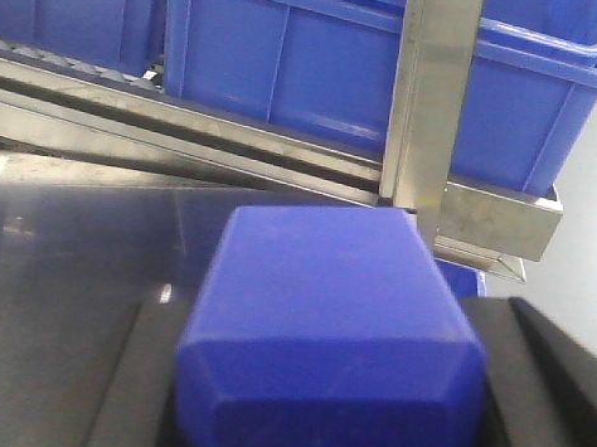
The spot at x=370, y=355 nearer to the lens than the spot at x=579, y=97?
Yes

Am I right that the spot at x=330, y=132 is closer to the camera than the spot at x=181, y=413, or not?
No

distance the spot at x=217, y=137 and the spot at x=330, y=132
Approximately 11.9 centimeters

